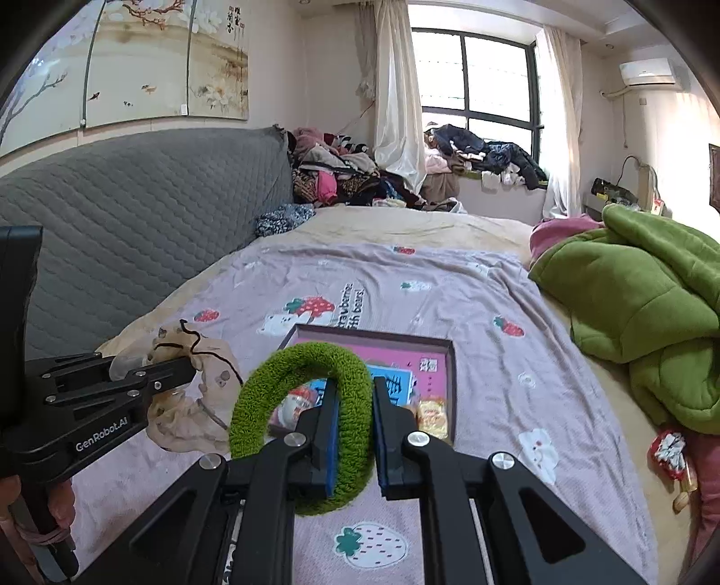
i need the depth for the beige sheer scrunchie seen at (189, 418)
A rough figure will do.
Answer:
14 cm
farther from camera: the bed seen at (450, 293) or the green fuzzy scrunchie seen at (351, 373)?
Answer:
The bed
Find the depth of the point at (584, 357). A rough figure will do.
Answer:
44 cm
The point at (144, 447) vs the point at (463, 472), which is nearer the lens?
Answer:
The point at (463, 472)
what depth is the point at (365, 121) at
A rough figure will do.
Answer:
212 cm
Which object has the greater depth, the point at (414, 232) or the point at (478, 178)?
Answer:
The point at (478, 178)
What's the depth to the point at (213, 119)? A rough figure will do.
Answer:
108 cm
